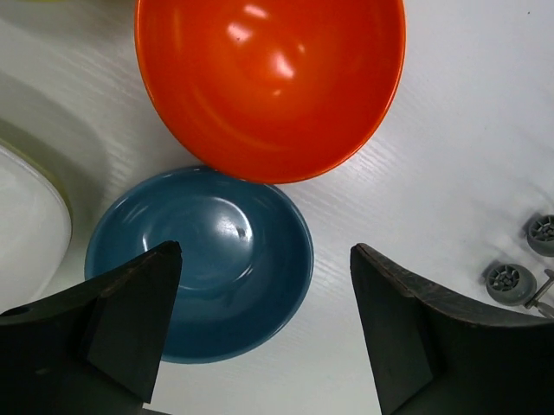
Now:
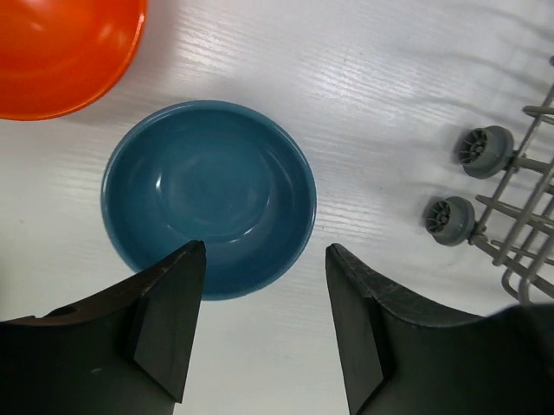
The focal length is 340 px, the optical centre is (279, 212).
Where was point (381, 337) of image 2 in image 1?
on the gripper
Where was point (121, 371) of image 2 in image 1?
on the gripper
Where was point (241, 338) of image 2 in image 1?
[298, 351]
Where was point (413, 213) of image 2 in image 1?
[476, 269]
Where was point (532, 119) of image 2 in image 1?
out of view
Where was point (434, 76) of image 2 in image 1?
[535, 163]
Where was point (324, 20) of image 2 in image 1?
[486, 89]
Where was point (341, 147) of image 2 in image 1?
[452, 197]
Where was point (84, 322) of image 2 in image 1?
on the gripper
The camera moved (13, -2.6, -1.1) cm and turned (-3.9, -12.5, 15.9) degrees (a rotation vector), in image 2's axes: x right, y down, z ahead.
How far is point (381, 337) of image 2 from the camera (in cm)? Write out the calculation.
Match in image 1: it moves with the camera, so can't triangulate
Estimated depth: about 7.0 cm
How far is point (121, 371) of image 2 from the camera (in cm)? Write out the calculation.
Match in image 1: it moves with the camera, so can't triangulate
Estimated depth: about 7.0 cm
